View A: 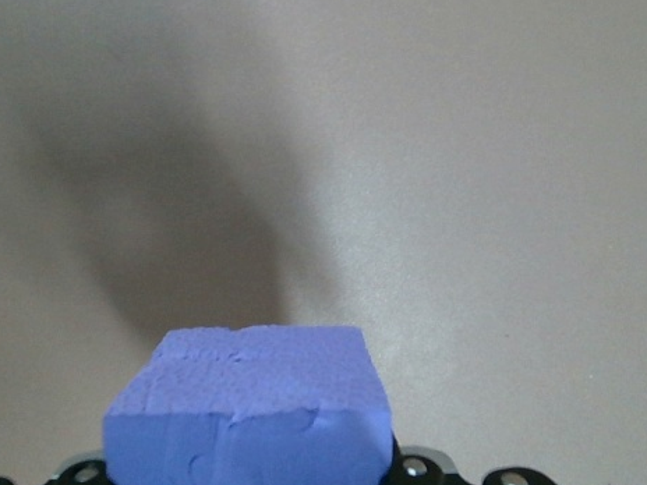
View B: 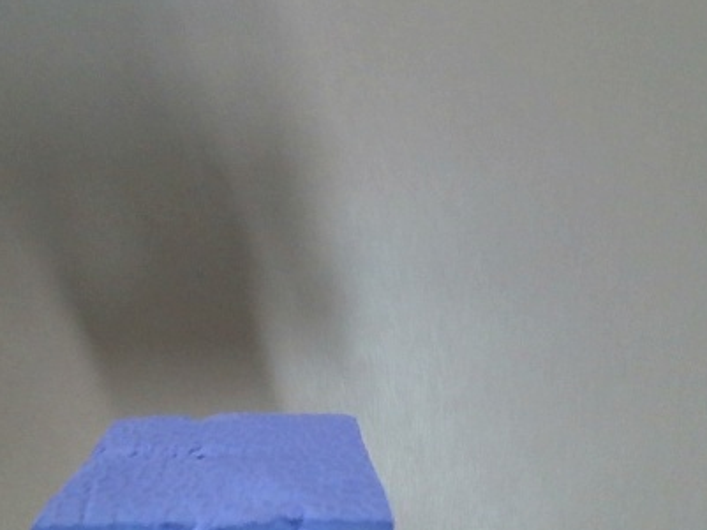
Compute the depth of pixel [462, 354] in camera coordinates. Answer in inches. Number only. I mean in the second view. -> 10.9
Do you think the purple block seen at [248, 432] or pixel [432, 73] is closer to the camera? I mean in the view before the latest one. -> purple block seen at [248, 432]
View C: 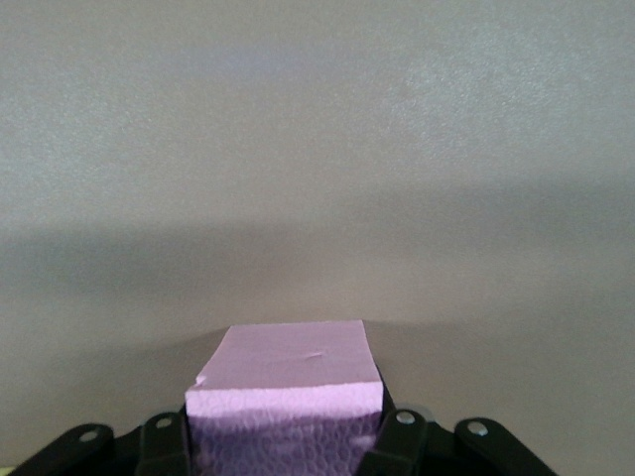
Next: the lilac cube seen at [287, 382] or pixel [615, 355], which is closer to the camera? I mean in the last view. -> lilac cube seen at [287, 382]
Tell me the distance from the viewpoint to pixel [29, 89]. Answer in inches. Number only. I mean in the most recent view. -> 6.2
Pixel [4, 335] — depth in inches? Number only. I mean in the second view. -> 10.1
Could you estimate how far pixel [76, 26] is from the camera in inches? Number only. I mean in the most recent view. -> 6.0
